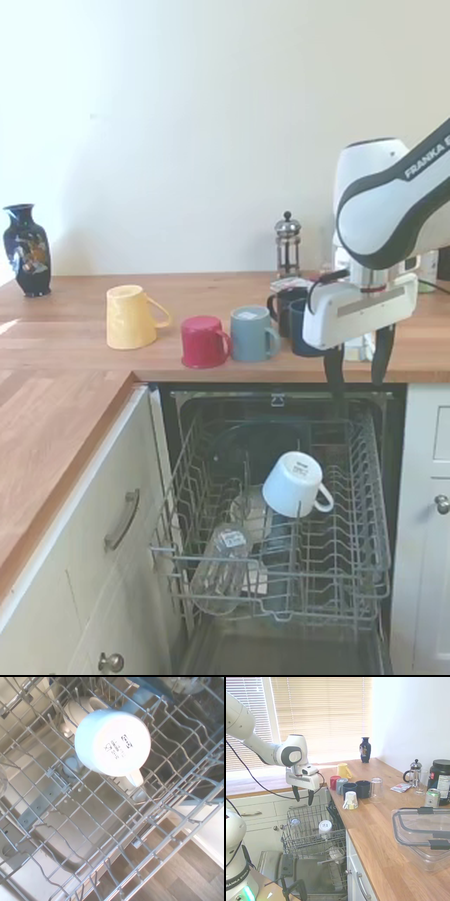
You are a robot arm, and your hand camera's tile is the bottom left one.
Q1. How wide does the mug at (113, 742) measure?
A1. 4.5 inches

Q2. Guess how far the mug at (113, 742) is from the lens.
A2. 14.6 inches

